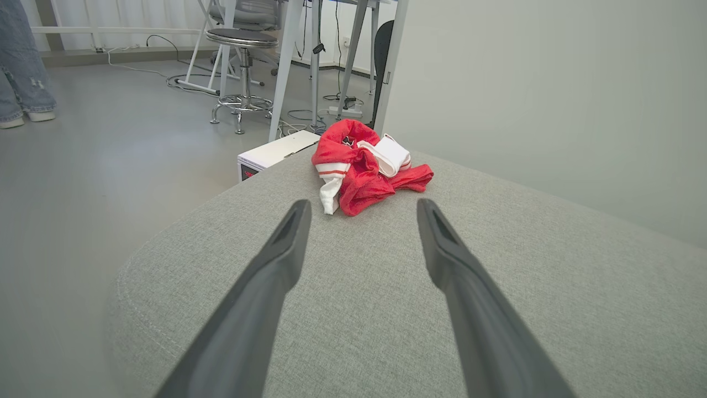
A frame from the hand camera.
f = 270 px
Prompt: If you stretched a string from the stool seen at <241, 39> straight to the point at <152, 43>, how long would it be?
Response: About 1874 mm

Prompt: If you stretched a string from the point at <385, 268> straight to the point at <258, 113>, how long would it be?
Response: About 1641 mm

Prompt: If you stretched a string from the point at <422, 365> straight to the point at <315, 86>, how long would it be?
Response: About 1498 mm

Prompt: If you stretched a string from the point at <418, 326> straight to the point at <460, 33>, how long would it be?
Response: About 678 mm

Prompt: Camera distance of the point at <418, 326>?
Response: About 230 mm

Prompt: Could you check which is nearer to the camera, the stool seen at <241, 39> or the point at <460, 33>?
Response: The point at <460, 33>

